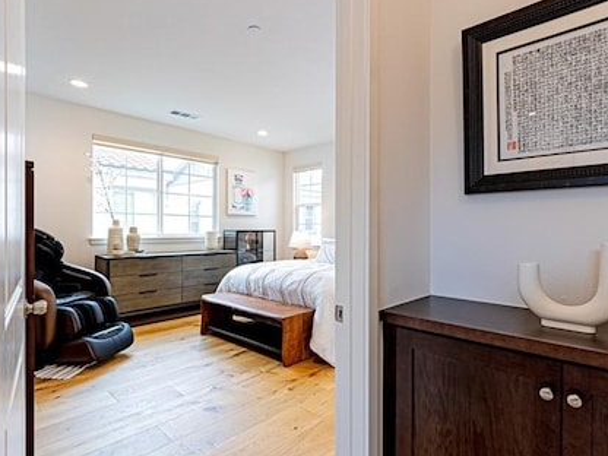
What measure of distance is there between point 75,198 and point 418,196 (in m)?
4.24

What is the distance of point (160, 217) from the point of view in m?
5.17

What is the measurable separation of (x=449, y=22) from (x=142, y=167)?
14.6 feet

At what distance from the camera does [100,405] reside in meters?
2.29

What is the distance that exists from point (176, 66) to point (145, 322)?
2.74 metres

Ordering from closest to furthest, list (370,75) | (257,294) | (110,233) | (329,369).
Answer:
(370,75), (329,369), (257,294), (110,233)

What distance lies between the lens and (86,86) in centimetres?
388

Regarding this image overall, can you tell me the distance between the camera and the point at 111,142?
4677 mm

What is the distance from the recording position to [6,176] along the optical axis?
76cm

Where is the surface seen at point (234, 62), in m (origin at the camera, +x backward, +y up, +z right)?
(-3.23, 1.34, -0.56)

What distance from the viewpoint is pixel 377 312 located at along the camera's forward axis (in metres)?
1.15

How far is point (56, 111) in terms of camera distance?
4.28 m

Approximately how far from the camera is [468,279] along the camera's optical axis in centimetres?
133

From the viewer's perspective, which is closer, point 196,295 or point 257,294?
point 257,294

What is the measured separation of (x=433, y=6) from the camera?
4.86 feet

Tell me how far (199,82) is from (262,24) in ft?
4.00

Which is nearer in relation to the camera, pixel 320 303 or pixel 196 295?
pixel 320 303

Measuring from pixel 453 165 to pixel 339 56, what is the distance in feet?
1.88

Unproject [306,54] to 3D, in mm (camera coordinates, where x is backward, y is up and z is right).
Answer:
(-3078, 1342, 27)

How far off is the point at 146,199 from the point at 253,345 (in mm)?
2761

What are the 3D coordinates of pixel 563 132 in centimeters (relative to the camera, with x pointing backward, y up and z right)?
(-114, 29, 79)

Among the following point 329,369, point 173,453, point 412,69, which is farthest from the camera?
point 329,369
